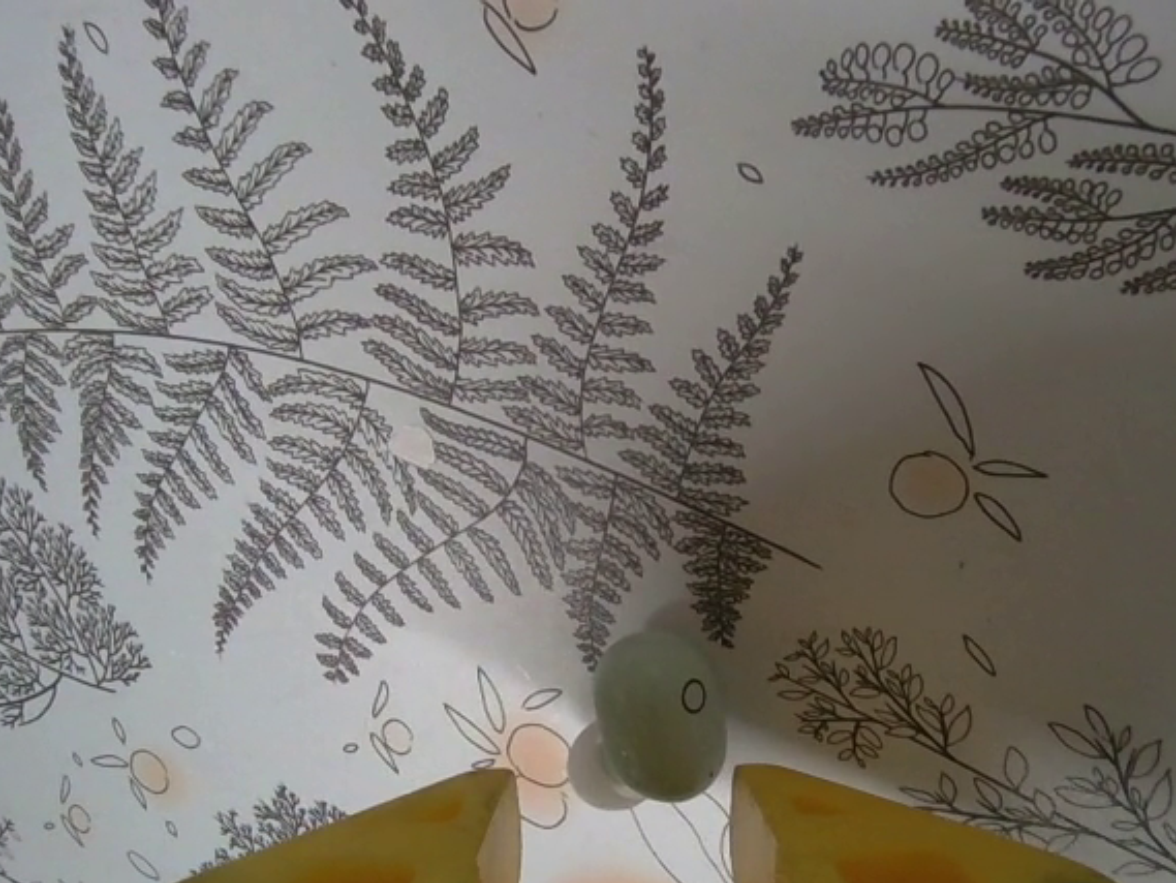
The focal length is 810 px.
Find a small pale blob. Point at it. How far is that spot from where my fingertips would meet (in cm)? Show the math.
Where the fingertips would meet: at (625, 803), depth ≈ 9.3 cm
Small pale blob: at (658, 693), depth ≈ 9.8 cm
Forward = object depth − fingertip depth = 9.8 − 9.3 = 0.5 cm
Right of the fingertips ≈ 0.4 cm
Down from the fingertips ≈ -1.2 cm
Total distance = √(forward² + right² + down²) = √(0.5² + 0.4² + (-1.2)²) = 1.4 cm
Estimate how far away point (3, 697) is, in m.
0.158
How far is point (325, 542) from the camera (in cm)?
12.3
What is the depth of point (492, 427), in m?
0.109
